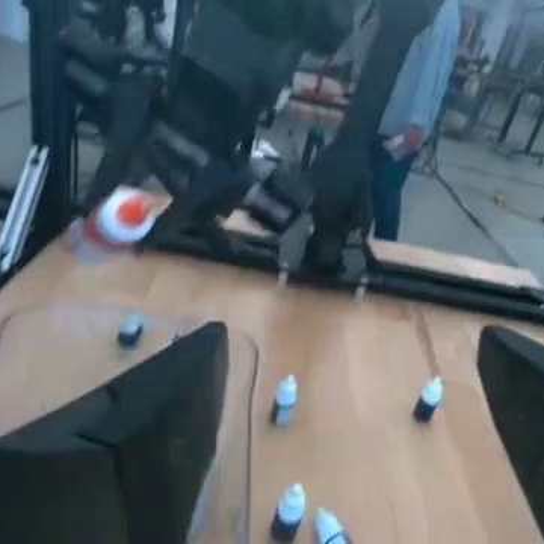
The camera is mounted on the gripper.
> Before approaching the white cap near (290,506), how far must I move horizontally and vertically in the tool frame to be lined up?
Left 2.6 cm; down 20.8 cm
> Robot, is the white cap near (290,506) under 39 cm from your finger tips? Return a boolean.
True
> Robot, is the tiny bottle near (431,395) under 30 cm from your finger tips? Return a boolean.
False
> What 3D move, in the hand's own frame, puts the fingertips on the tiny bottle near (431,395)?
Right 10.3 cm; down 22.2 cm; forward 30.5 cm
